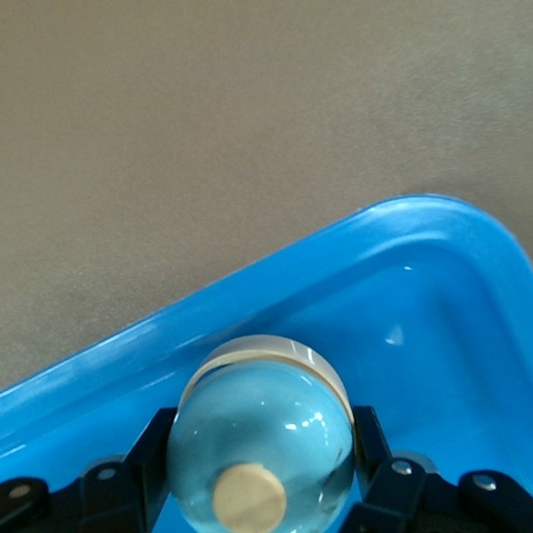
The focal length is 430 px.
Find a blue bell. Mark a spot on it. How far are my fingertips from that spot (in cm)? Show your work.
Where the fingertips would meet: at (265, 424), depth ≈ 16.4 cm
Blue bell: at (261, 444), depth ≈ 11.5 cm
Forward = object depth - fingertip depth = 11.5 - 16.4 = -4.9 cm
Right of the fingertips ≈ 0.2 cm
Down from the fingertips ≈ -1.2 cm
Total distance = √(forward² + right² + down²) = √((-4.9)² + 0.2² + (-1.2)²) = 5.0 cm
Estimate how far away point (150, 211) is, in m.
0.16
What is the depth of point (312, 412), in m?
0.12
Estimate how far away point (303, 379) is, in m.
0.13
